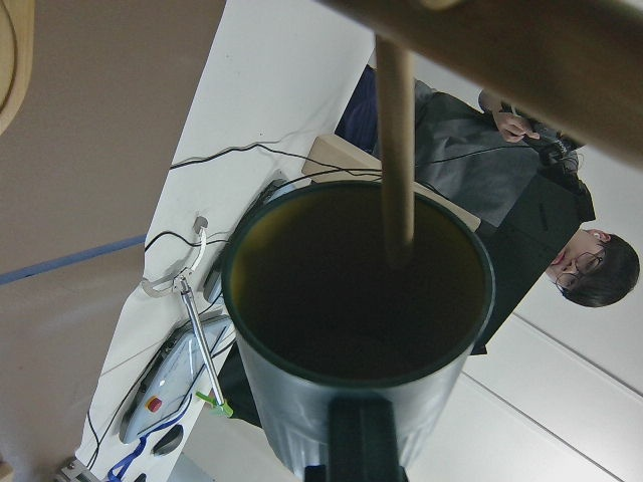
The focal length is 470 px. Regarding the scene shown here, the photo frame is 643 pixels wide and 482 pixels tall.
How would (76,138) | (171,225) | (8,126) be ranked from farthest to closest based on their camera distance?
(171,225) > (76,138) > (8,126)

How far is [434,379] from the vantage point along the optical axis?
0.107m

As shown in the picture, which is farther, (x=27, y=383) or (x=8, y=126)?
(x=27, y=383)

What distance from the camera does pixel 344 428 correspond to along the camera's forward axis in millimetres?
102

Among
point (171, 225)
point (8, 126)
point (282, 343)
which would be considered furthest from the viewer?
point (171, 225)

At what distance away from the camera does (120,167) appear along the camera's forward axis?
40.1cm

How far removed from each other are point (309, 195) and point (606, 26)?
93mm

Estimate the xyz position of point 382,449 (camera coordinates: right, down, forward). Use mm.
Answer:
(13, 43, 97)

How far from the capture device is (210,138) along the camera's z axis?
529mm

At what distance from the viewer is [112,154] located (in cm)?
38.4

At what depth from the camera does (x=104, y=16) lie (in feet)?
1.007

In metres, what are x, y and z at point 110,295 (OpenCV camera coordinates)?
(-0.231, 0.057, 0.510)

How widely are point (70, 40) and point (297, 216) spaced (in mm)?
239

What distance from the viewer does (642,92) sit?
7.5cm

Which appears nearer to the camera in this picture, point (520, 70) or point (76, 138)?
point (520, 70)

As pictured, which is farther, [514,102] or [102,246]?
[102,246]

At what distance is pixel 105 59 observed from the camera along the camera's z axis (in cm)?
32.7

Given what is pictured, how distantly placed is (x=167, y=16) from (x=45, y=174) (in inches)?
5.79

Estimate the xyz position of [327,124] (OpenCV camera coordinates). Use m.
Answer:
(0.009, -0.216, 0.841)

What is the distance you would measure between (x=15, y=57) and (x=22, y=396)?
36.2 cm

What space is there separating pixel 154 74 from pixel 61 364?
1.083 feet

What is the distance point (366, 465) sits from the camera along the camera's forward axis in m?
0.094
